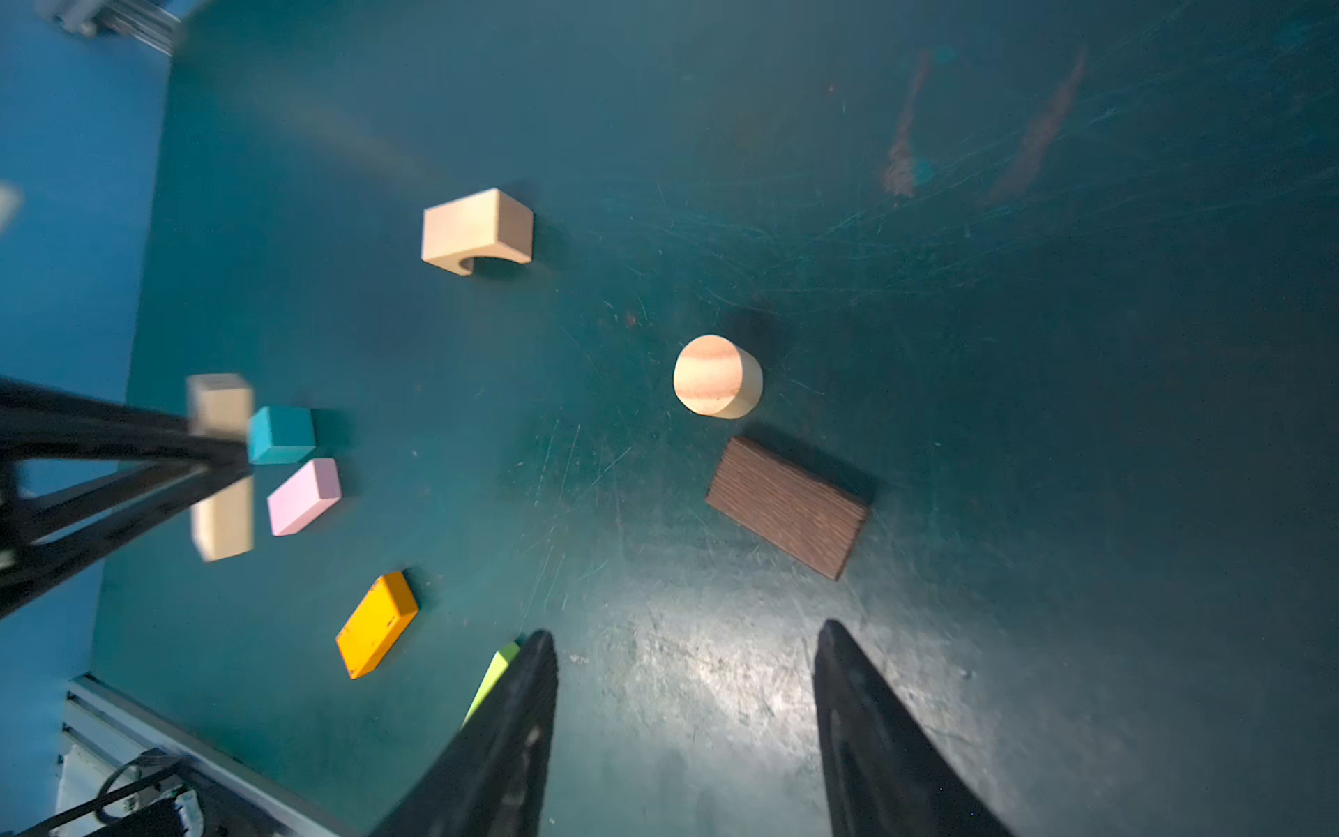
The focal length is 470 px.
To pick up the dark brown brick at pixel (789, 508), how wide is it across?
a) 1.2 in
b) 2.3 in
a) 1.2 in
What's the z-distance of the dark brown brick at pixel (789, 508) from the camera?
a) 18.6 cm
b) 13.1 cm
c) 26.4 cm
a) 18.6 cm
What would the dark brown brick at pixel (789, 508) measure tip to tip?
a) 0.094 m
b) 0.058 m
b) 0.058 m
